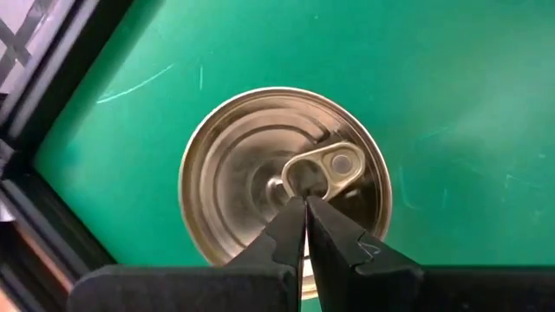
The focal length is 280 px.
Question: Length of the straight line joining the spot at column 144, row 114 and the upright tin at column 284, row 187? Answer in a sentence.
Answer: Measured in 3D, the distance from the spot at column 144, row 114 to the upright tin at column 284, row 187 is 10.6 centimeters.

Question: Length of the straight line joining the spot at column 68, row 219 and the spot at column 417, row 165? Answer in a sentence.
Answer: Measured in 3D, the distance from the spot at column 68, row 219 to the spot at column 417, row 165 is 21.0 centimeters.

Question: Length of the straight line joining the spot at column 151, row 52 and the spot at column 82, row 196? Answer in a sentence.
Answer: Measured in 3D, the distance from the spot at column 151, row 52 to the spot at column 82, row 196 is 10.4 centimeters.

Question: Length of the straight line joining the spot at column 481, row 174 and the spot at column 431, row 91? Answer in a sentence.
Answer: Measured in 3D, the distance from the spot at column 481, row 174 to the spot at column 431, row 91 is 4.4 centimeters.

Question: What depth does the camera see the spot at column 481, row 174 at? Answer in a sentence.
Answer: Looking through the camera, the spot at column 481, row 174 is about 12.5 centimeters away.

